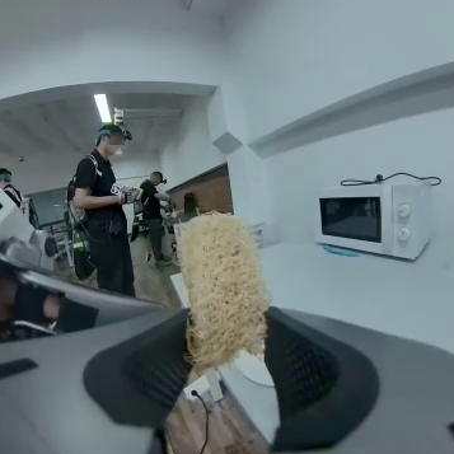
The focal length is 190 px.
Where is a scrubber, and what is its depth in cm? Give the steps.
Location: (220, 285)
Edge pixels: (188, 294), (266, 287)
Span in the image = √((266 − 188)² + (294 − 287)²) = 78 px
Real span ≈ 4.5 cm
Depth = focal length × real span ÷ span in the image = 190 × 4.5 ÷ 78 = 11.0 cm
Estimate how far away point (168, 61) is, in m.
1.47
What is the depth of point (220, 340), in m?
0.09
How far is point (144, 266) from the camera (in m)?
2.95
